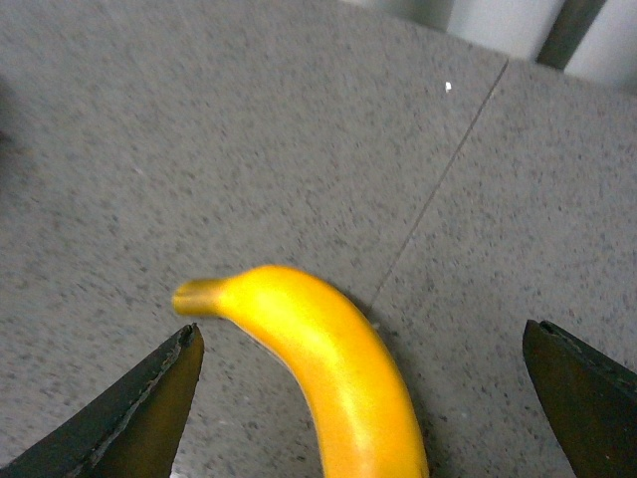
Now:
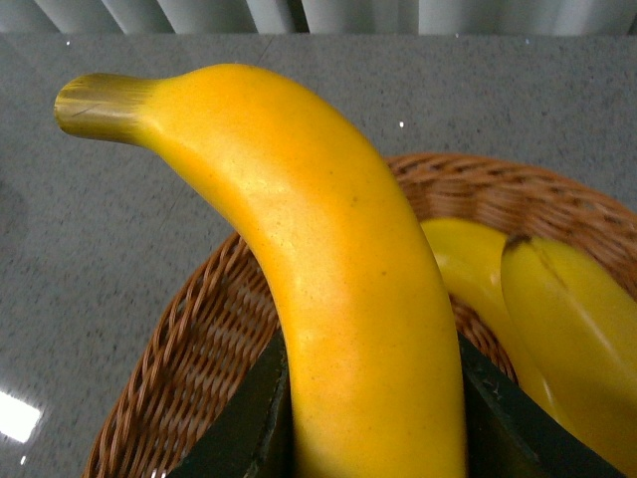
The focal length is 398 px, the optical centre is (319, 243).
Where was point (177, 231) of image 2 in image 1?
hidden
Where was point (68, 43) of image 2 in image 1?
out of view
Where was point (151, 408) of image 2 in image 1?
out of view
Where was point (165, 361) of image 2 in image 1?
out of view
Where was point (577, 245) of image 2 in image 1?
out of view
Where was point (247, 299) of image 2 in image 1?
out of view
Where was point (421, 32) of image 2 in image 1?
out of view
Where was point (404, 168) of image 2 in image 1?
out of view
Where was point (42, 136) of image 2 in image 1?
[101, 112]
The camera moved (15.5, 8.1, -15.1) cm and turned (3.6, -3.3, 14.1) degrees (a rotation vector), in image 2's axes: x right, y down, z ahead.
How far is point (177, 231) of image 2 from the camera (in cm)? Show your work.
In image 1: hidden, so can't triangulate
Depth ≈ 31.0 cm
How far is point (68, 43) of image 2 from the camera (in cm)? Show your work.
In image 1: out of view, so can't triangulate
Depth ≈ 51.7 cm
